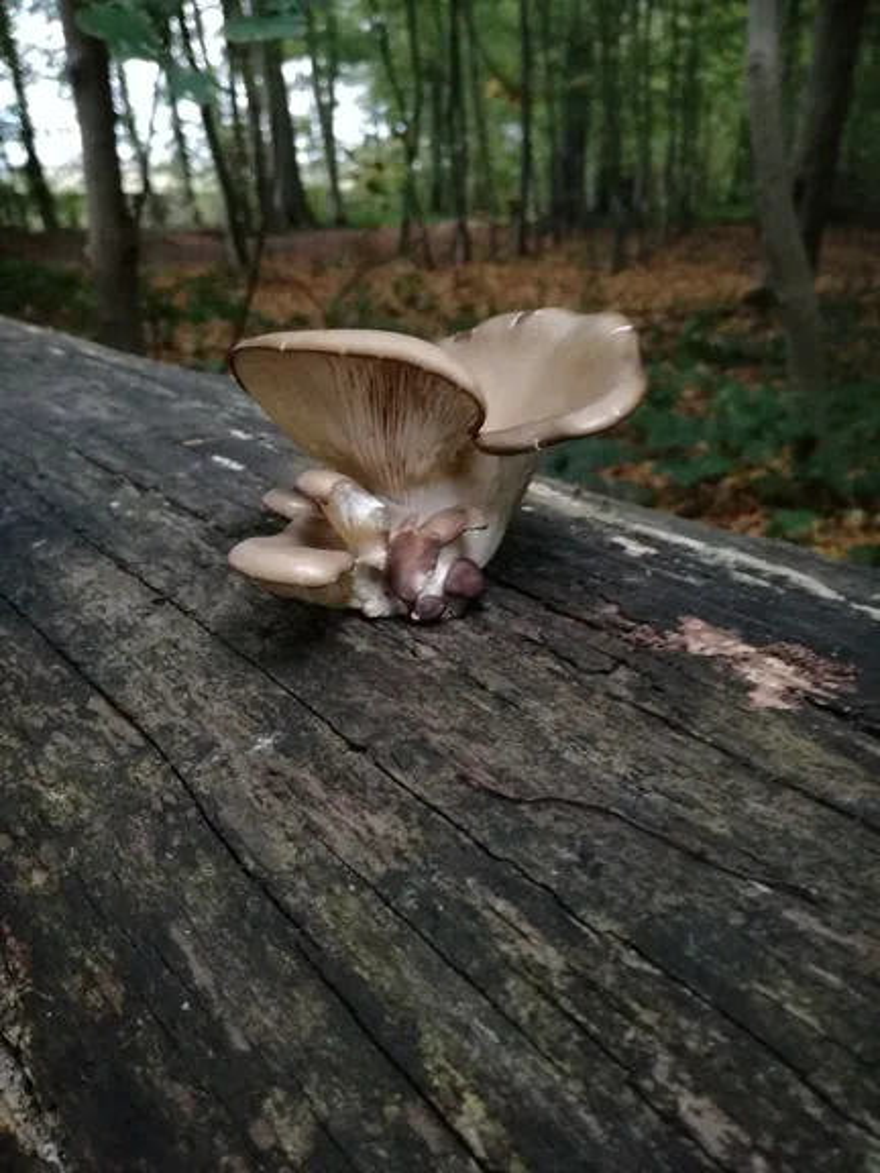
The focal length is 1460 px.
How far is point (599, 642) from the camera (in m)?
0.426
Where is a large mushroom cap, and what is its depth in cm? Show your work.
Position in the image: (365, 402)
Edge pixels: (233, 359), (473, 436)
Size in the image = sqrt((473 - 233)^2 + (436 - 359)^2) = 252 px
Actual size: about 7.3 cm
Depth = focal length * actual size / size in the image = 1460 * 7.3 / 252 = 42.3 cm
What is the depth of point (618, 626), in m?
0.434
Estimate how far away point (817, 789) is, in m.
0.372
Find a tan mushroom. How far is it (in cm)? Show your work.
Position in the image: (422, 451)
Edge pixels: (231, 561), (630, 324)
Size in the image = sqrt((630 - 231)^2 + (561 - 324)^2) = 464 px
Actual size: about 13.9 cm
Depth = focal length * actual size / size in the image = 1460 * 13.9 / 464 = 43.7 cm
